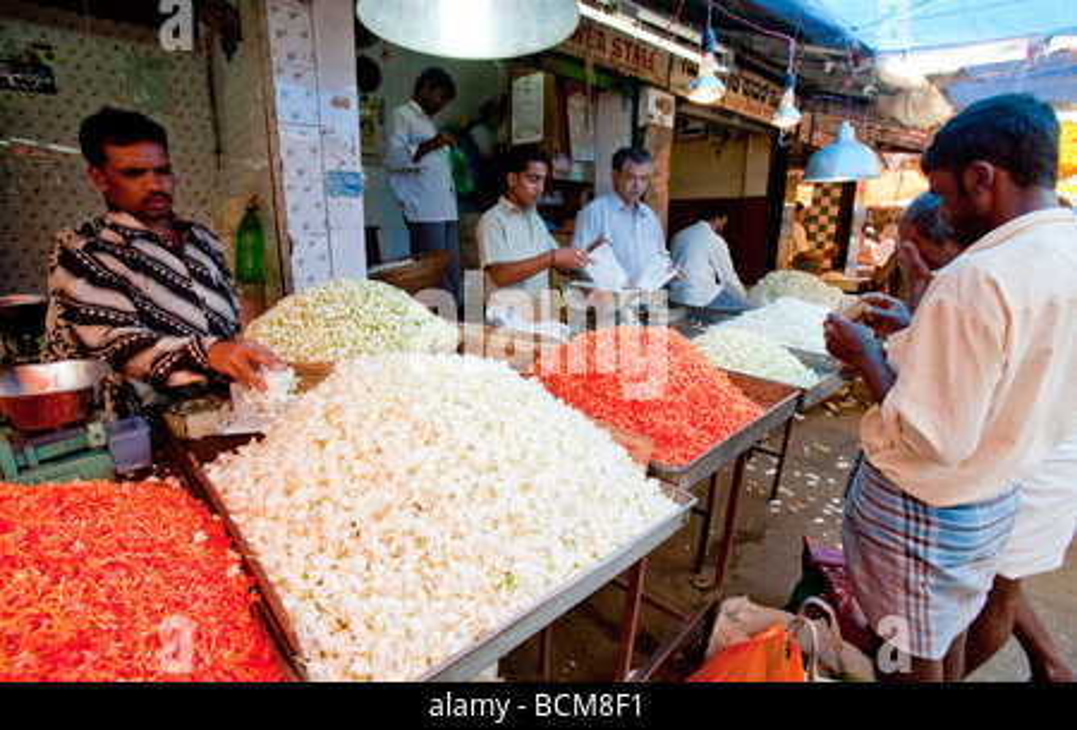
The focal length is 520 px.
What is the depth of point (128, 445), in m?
1.581
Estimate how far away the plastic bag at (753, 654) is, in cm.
168.3
